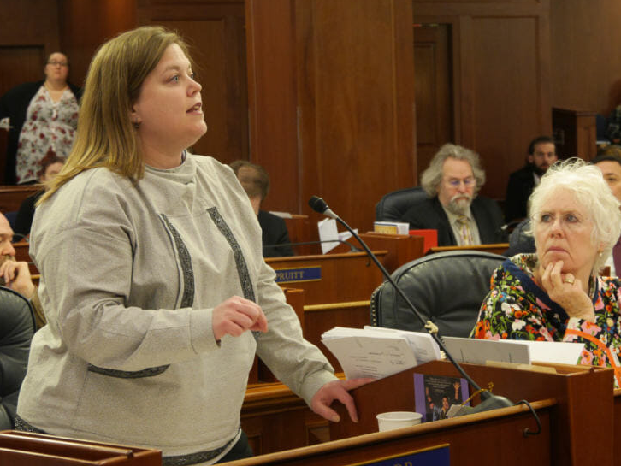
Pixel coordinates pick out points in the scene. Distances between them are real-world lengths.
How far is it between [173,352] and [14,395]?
2.65 meters

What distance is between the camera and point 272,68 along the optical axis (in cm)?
1374

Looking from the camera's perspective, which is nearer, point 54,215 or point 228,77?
point 54,215

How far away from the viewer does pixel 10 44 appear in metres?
20.9

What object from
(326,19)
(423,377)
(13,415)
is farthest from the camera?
(326,19)

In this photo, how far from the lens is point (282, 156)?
542 inches

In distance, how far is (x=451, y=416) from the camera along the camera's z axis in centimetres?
352

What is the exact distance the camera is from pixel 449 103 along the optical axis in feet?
63.6

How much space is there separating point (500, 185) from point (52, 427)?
1585cm

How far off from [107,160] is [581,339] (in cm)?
193

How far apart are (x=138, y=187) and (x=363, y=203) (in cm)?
1048

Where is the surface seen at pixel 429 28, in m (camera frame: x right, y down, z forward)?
(1.17, -2.01, 19.06)

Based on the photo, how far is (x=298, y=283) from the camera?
884cm

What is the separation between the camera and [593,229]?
5.30 metres

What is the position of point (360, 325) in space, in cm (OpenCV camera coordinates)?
(20, 37, 778)

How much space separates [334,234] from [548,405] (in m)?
5.78

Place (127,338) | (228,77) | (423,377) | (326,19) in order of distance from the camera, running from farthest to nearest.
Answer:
(228,77) → (326,19) → (423,377) → (127,338)

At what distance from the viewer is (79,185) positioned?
3.32m

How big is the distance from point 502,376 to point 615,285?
1.95m

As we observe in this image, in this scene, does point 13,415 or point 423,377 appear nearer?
point 423,377

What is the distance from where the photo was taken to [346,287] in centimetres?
907

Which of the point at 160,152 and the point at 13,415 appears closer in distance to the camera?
the point at 160,152

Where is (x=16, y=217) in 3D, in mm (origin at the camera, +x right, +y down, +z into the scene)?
(-1924, -101, 12716)
